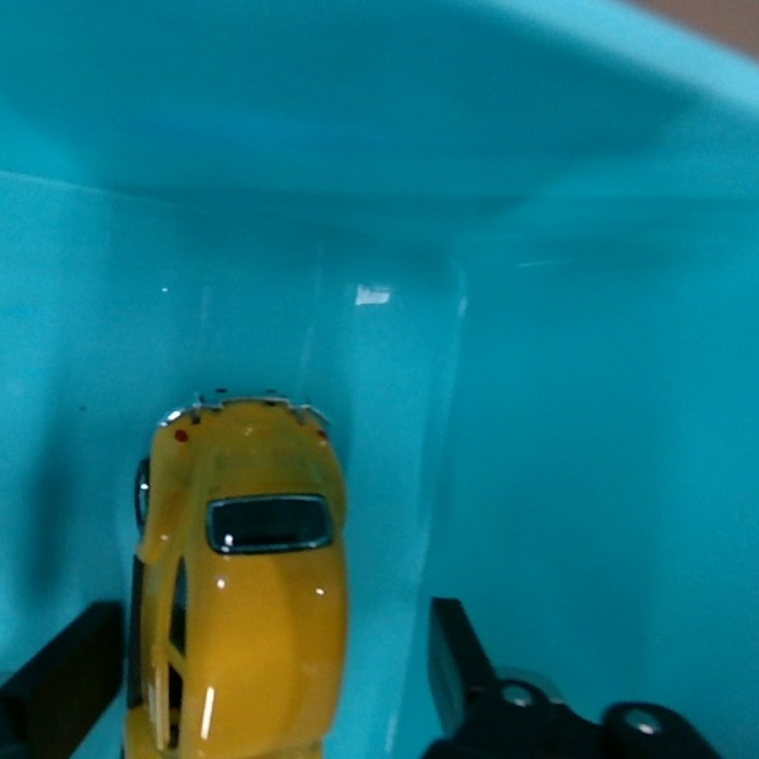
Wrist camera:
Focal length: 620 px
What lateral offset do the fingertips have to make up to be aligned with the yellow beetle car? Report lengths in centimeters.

0.3 to the left

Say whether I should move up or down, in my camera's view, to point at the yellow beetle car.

up

